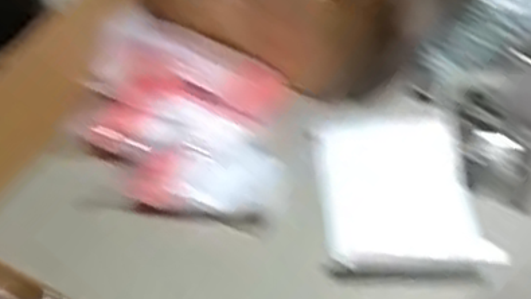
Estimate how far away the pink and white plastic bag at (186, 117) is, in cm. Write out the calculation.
Edge pixels: (179, 27), (181, 217)
Physical size ≈ 17.5 cm
Apparent size = √((181 − 179)² + (217 − 27)²) = 190 px
Focal length ≈ 910 px
Depth = focal length × physical size ÷ apparent size = 910 × 17.5 ÷ 190 = 83.8 cm
